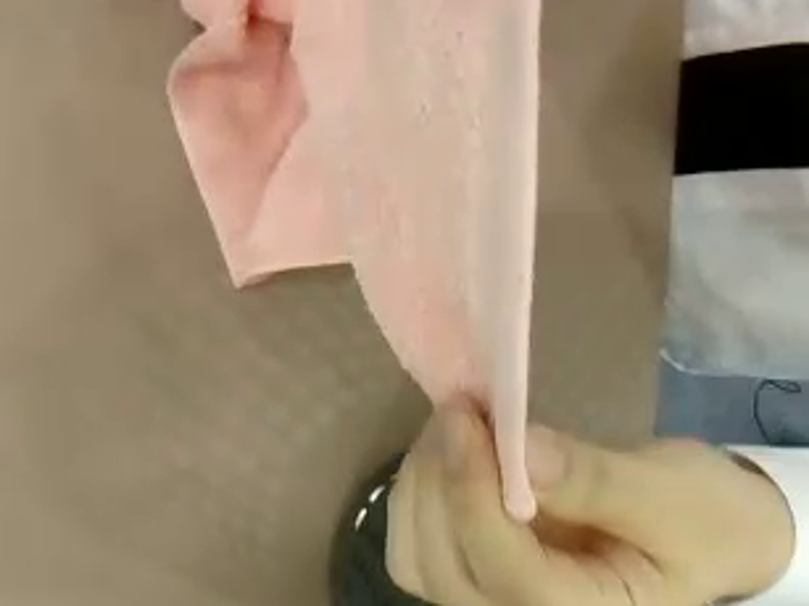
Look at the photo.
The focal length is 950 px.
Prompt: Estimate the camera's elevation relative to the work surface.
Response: 61.7cm

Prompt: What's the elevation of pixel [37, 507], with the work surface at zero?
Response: 0.0cm

